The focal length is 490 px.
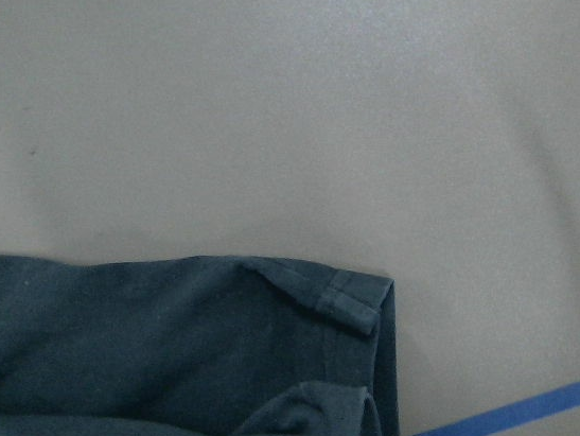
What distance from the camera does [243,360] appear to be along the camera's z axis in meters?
0.210

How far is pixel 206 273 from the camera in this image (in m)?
0.210

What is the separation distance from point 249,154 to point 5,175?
0.120 metres

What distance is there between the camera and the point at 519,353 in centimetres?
20.4

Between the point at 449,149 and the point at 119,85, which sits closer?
the point at 449,149

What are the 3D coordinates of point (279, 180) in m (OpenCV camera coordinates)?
(-0.005, -0.016, 0.216)

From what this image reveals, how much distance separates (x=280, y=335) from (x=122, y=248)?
0.276ft

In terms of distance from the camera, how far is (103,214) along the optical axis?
0.751 ft

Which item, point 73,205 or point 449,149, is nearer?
point 449,149

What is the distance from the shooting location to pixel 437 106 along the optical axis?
0.205 meters

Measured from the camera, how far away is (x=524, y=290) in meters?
0.203

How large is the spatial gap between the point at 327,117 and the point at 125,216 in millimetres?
103

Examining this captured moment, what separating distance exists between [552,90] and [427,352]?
0.394ft

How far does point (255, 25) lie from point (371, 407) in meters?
0.166

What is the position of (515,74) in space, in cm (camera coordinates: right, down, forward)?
(9.3, -5.9, 19.9)

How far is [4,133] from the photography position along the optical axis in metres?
0.235

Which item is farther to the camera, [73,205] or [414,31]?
[73,205]

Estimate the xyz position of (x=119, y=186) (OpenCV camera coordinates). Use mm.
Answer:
(-79, -15, 227)

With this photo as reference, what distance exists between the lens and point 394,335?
0.678 ft

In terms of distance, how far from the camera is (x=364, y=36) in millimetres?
208

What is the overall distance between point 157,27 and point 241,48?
0.040 m
